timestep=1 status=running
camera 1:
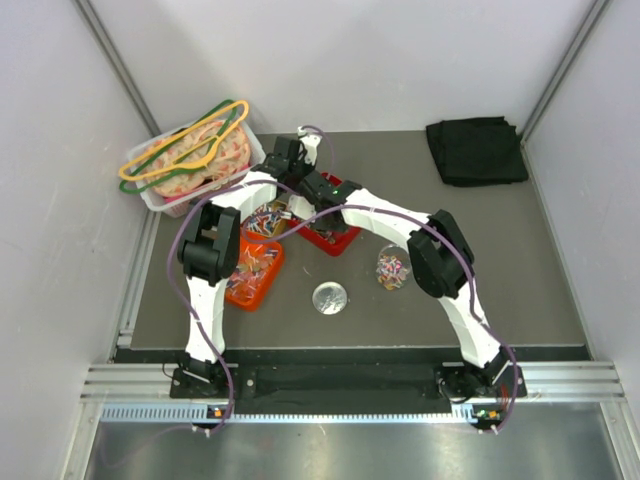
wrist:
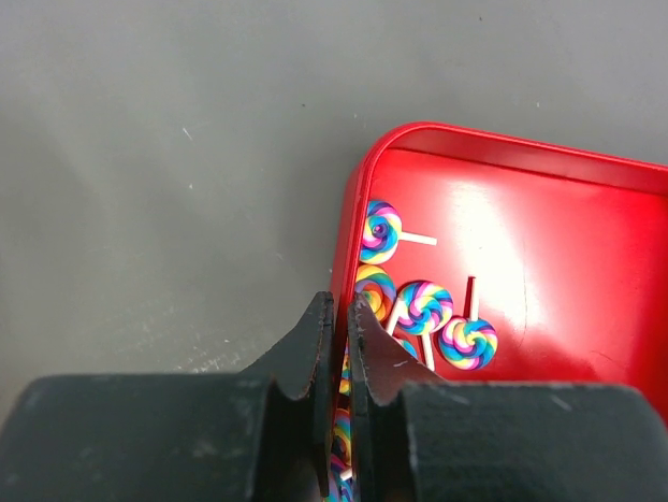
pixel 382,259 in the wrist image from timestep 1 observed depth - 0.18 meters.
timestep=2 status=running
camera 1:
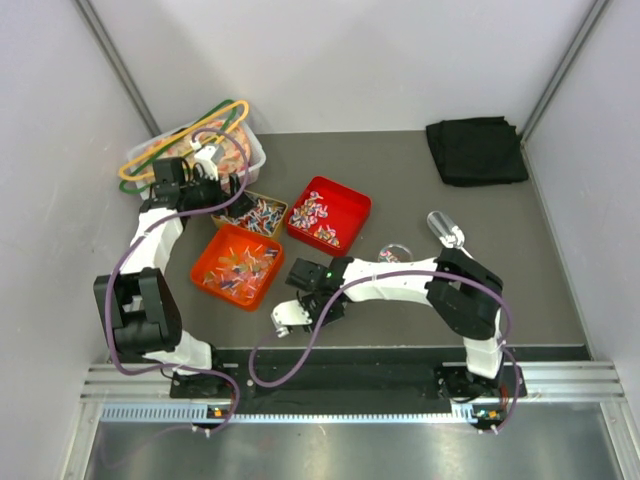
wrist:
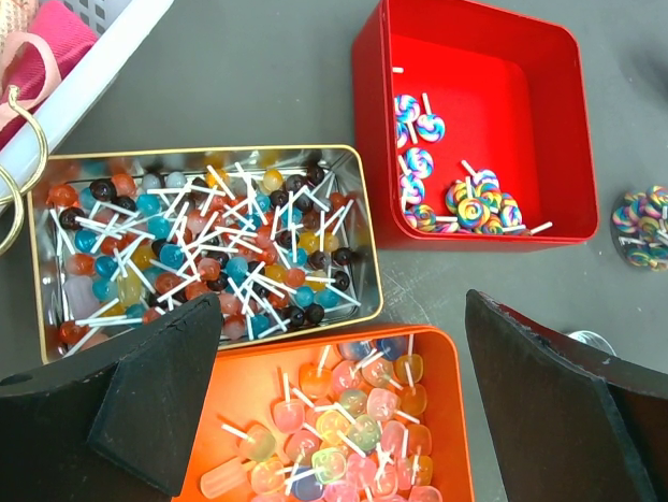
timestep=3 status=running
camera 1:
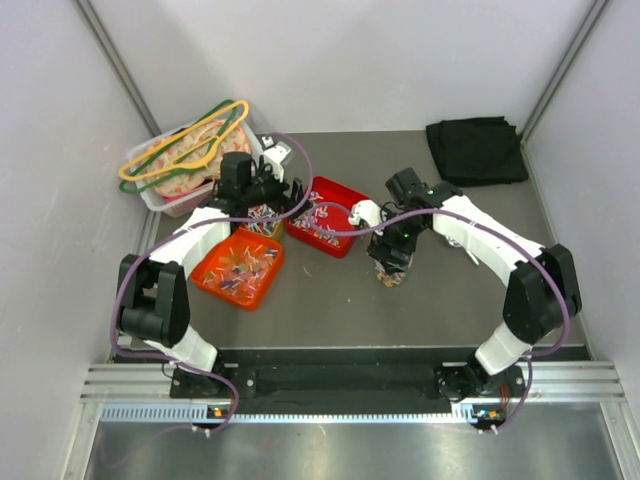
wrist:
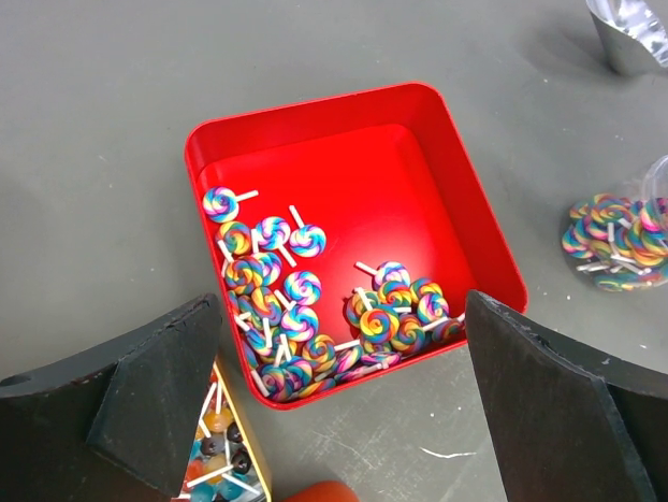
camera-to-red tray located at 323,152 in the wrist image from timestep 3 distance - 0.33 meters.
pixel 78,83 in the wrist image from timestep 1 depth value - 0.18 meters.
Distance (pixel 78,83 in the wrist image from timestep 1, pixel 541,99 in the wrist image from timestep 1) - 0.21 meters.
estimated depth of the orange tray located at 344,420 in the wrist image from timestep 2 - 0.29 meters.
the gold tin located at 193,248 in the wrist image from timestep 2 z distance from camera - 0.27 meters.
